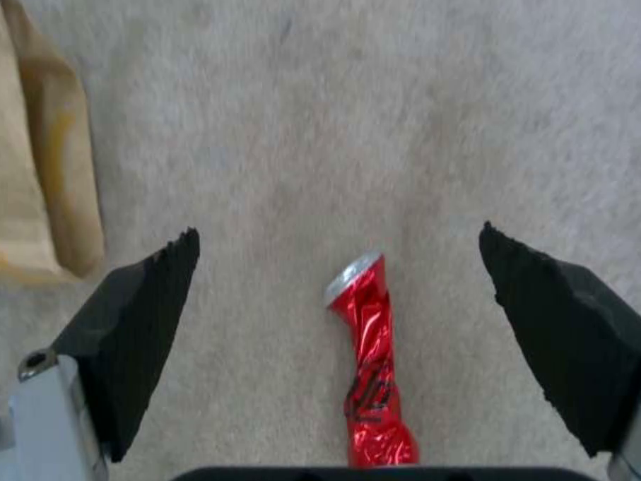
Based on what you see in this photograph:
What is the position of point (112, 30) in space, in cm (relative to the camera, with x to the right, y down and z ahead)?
(-21.3, -16.1, 34.6)

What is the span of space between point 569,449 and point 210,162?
359 mm

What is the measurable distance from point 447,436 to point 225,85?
312mm

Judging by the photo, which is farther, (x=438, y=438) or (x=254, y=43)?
(x=254, y=43)

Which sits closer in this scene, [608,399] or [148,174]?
[608,399]

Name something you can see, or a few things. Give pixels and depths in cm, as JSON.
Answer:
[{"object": "can", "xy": [372, 364], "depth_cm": 24.7}]

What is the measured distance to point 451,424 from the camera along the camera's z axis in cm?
28.5

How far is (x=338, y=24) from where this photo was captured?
356 mm

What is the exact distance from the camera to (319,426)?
0.281 m

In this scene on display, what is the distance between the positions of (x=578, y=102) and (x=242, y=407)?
38.9 cm

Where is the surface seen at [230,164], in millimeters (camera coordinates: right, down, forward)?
(-85, -54, 322)

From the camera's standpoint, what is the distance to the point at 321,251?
30.9 cm

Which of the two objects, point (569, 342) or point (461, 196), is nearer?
point (569, 342)

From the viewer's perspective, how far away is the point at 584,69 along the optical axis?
357 millimetres

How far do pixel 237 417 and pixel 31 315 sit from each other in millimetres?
190

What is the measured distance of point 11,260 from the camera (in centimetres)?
22.5

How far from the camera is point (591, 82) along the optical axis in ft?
1.161

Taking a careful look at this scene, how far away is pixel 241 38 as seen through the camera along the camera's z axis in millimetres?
349
